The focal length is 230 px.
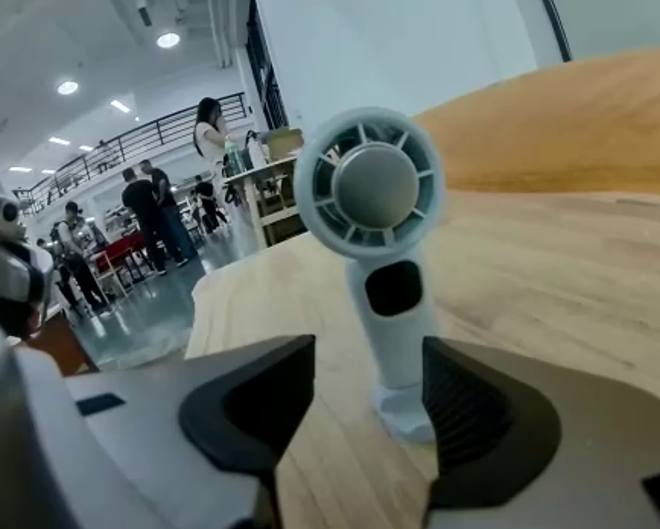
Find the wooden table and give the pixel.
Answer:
(644,286)

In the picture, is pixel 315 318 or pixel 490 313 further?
pixel 315 318

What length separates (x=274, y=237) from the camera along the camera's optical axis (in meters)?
2.399

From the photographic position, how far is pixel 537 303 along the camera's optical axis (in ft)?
0.528

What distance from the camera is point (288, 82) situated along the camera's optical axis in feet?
5.997

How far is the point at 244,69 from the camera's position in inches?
168.16

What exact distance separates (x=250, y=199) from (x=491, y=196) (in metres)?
1.326

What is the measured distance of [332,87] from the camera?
1157mm

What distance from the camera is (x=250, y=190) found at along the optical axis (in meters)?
1.381

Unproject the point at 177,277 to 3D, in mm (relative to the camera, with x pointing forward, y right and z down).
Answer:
(3103, -2186, 231)

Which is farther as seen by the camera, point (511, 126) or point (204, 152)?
point (204, 152)

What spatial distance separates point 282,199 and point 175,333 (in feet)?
4.999

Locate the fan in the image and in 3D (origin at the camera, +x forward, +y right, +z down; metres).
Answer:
(370,189), at (0.079, 0.014, -0.027)

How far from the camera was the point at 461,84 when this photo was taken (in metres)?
0.469

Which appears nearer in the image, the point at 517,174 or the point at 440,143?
the point at 517,174

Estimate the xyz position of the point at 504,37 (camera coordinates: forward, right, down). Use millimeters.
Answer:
(280, 389, -525)

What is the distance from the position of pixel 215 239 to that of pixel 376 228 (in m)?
5.005

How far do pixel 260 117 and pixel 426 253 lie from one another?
5921mm

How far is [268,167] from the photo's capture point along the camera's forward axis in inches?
53.70
